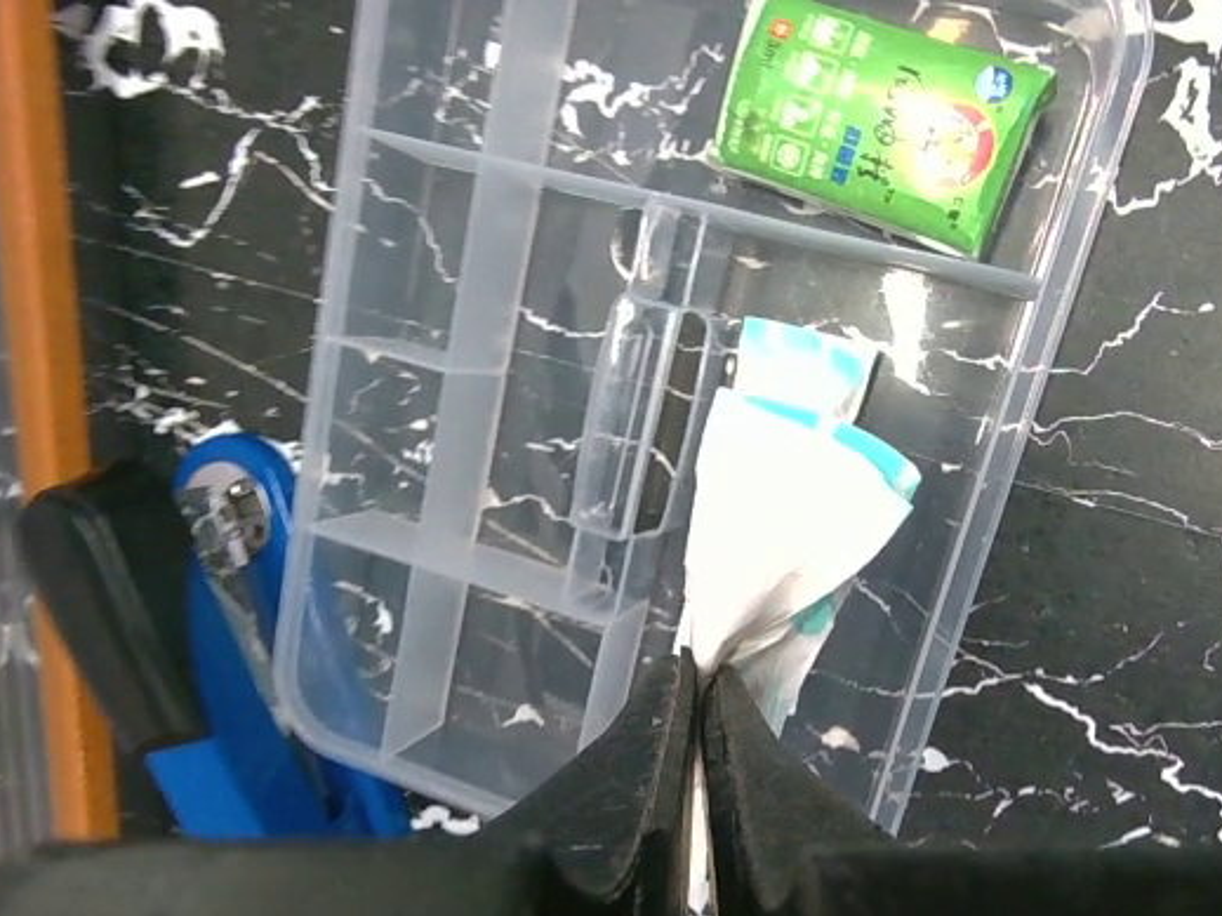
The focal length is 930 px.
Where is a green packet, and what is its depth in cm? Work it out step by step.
Position in the image: (886, 123)
Opposite edges: (730, 82), (1017, 165)
Span in the image = √((1017 − 730)² + (165 − 82)²) = 299 px
Actual span ≈ 5.7 cm
Depth = focal length × actual span ÷ span in the image = 930 × 5.7 ÷ 299 = 17.7 cm
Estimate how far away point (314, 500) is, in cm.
22.2
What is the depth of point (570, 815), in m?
0.086
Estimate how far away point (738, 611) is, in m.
0.133
